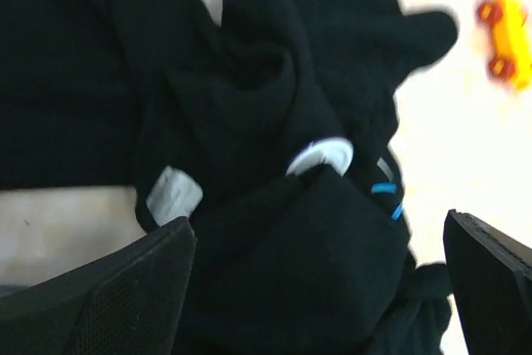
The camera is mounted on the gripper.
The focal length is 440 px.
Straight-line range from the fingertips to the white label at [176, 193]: 12 cm.
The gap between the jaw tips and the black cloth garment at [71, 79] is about 18 cm.
